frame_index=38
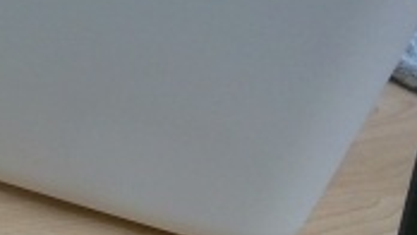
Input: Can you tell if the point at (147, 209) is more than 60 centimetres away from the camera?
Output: Nope.
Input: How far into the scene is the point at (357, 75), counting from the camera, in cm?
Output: 20.0 centimetres.
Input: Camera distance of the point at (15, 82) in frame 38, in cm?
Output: 20.0 centimetres.
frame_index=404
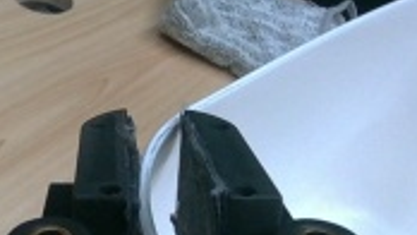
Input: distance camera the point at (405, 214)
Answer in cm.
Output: 29.9 centimetres.
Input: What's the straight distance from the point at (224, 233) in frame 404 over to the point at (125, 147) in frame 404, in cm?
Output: 2.7 centimetres.
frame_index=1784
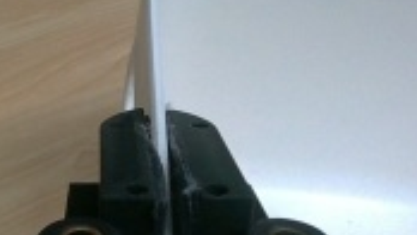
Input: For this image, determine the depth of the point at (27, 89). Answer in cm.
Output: 29.7 centimetres.
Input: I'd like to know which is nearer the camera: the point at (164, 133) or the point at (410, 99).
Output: The point at (164, 133).
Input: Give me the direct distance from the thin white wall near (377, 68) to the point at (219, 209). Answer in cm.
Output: 18.5 centimetres.
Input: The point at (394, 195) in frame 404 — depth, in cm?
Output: 29.9 centimetres.
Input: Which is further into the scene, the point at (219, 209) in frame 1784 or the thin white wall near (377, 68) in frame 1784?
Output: The thin white wall near (377, 68) in frame 1784.
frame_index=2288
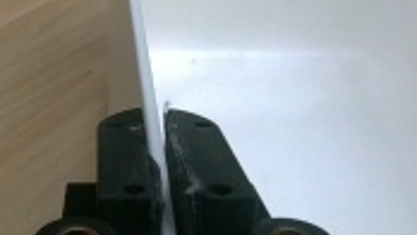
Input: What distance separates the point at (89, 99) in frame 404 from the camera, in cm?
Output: 33.8 centimetres.
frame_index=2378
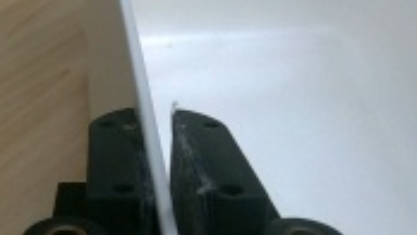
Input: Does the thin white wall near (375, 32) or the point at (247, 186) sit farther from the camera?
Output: The thin white wall near (375, 32).
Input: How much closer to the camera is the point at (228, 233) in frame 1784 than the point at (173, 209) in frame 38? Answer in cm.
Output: 14.8 centimetres.
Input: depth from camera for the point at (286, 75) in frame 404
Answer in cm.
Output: 19.3 centimetres.
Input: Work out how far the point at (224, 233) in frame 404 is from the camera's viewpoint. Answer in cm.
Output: 7.9 centimetres.
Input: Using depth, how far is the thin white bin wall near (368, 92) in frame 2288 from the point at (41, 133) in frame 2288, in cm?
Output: 17.9 centimetres.
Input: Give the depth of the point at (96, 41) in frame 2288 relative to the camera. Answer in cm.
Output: 32.0 centimetres.
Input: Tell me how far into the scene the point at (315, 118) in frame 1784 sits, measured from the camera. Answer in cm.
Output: 25.3 centimetres.
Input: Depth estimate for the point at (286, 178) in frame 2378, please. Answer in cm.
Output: 26.1 centimetres.
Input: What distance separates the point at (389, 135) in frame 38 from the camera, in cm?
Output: 40.8 centimetres.
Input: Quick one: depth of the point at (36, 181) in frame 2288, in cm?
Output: 24.5 centimetres.
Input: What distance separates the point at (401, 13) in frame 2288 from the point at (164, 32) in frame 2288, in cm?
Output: 12.6 centimetres.
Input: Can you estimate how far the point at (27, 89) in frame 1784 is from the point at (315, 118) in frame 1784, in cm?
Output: 16.2 centimetres.
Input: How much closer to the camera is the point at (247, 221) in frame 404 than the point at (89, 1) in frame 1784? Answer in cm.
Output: 30.0 centimetres.
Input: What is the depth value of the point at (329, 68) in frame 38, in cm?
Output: 19.4 centimetres.
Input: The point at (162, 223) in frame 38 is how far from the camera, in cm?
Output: 23.0 centimetres.
